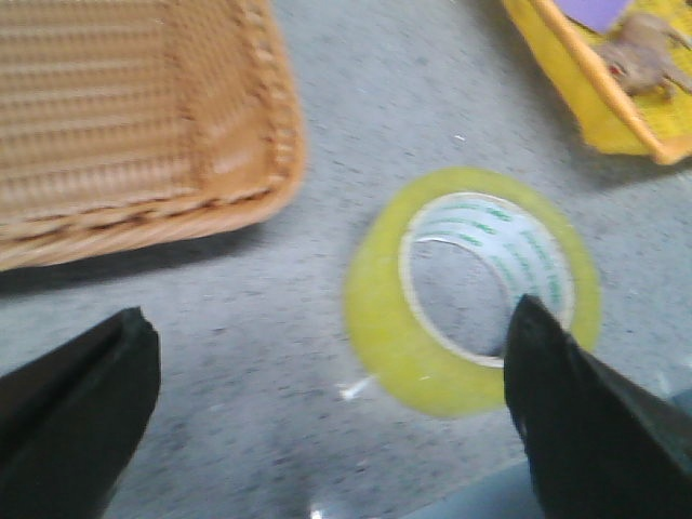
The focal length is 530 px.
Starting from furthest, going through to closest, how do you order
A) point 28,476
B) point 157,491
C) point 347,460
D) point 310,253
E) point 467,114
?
1. point 467,114
2. point 310,253
3. point 347,460
4. point 157,491
5. point 28,476

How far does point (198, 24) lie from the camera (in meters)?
0.272

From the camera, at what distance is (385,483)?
22.9 centimetres

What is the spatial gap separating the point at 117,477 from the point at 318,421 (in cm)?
15.5

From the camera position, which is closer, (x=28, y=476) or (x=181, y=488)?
(x=28, y=476)

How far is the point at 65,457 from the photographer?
72 millimetres

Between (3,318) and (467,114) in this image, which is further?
(467,114)

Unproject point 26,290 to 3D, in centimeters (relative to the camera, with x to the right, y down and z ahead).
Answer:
(-13.6, 2.3, 22.6)

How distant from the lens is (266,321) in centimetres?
24.7

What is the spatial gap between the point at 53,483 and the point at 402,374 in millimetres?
167

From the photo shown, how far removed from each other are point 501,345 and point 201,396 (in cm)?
14.8

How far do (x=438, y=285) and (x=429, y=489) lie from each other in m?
0.096

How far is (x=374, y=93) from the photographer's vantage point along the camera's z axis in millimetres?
327

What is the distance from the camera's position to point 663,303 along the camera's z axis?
31.0cm

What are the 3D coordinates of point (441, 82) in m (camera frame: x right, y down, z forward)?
(0.061, -0.099, 0.345)

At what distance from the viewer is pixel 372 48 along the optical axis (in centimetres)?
34.3

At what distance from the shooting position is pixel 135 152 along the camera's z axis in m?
0.255

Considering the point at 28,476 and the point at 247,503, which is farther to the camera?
the point at 247,503

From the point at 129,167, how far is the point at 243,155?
0.062 m

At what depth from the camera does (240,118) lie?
0.236 metres

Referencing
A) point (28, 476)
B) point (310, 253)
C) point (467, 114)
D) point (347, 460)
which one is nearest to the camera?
point (28, 476)

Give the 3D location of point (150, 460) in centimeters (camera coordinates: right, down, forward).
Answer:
(-7.8, 8.9, 21.2)

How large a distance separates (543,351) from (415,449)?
0.165m
